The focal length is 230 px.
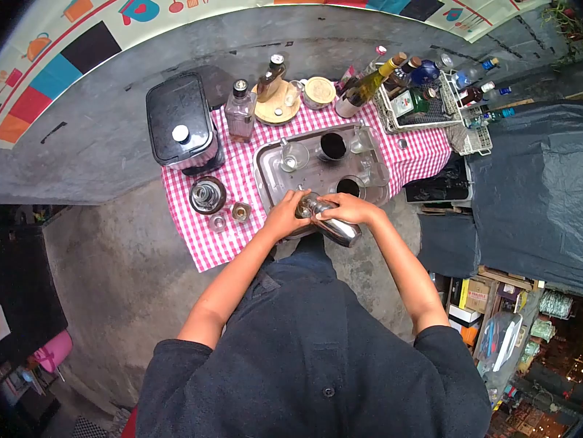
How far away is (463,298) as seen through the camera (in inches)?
43.45

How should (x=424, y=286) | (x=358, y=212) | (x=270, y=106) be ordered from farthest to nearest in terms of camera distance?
(x=270, y=106), (x=358, y=212), (x=424, y=286)

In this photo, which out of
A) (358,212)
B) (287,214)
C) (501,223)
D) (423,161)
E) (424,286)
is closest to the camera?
(424,286)

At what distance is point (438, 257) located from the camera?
1375 millimetres

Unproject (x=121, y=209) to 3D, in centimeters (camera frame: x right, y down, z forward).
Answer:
(-112.8, -6.6, 117.1)

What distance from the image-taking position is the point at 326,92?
0.62m

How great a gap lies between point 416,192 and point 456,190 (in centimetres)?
33.8

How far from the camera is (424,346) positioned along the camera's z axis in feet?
0.81

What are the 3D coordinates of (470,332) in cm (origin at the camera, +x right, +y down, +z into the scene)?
(121.6, 78.4, 102.3)

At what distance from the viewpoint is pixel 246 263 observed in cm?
45.7

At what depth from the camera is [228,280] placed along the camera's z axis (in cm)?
41.5

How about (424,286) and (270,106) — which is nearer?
(424,286)

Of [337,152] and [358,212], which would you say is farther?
[337,152]

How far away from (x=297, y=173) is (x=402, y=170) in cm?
40.4

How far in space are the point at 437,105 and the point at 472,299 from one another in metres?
1.19

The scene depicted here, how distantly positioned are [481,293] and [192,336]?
152.5 cm

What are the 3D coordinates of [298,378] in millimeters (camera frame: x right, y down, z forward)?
(5, 155, 179)

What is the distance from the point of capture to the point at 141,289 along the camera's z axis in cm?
123.5

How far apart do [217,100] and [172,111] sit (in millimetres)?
274

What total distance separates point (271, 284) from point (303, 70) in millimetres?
637

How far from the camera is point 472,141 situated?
0.80 metres

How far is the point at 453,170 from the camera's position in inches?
38.20

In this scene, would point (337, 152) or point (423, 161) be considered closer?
point (337, 152)
